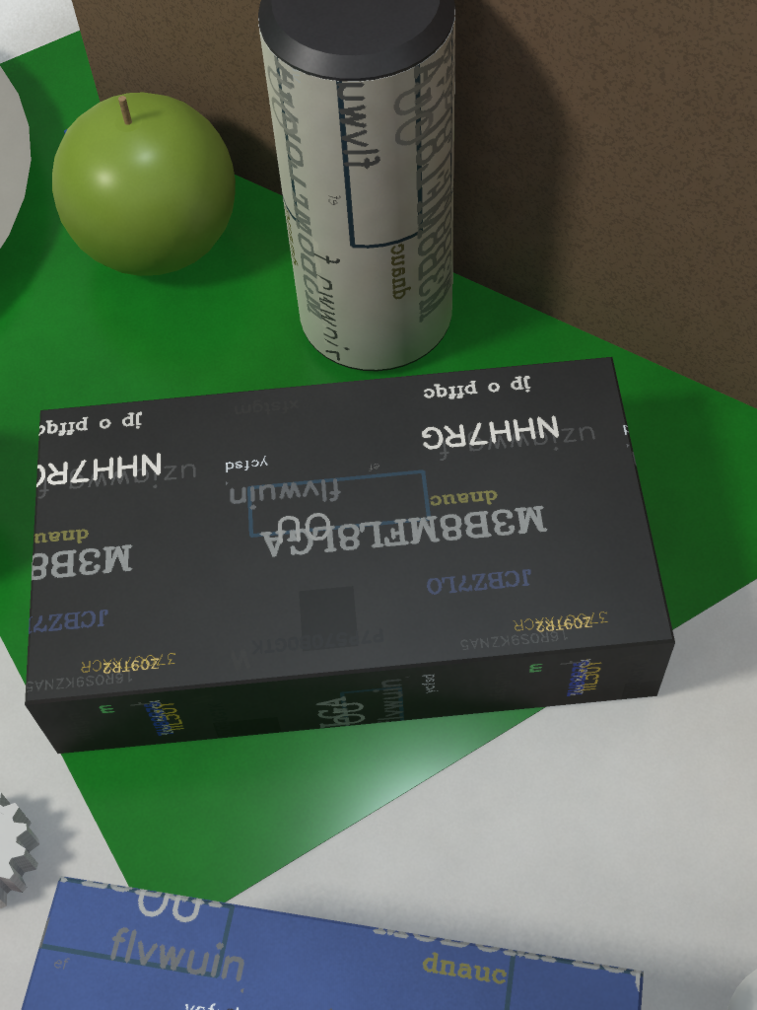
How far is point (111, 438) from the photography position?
0.407 m

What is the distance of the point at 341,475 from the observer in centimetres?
39.7

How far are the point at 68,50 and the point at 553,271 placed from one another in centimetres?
23.6

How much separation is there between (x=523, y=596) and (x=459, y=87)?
0.157 m

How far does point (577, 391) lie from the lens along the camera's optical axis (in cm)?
40.9

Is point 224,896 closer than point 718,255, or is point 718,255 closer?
point 224,896

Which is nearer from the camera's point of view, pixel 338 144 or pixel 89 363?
pixel 338 144

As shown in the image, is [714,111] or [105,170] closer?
[714,111]

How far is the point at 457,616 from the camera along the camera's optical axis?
0.372 m

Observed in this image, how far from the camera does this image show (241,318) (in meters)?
0.478

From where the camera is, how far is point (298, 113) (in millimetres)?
368

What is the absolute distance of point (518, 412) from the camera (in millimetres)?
406

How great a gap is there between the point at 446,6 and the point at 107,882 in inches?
10.05

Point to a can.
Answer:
(366,170)

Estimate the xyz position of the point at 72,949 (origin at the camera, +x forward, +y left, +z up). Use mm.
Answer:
(305, 69, -100)

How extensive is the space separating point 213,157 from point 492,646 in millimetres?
199

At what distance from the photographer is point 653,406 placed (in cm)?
45.1

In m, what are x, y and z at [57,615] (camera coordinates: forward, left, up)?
(0.377, 0.089, -0.031)
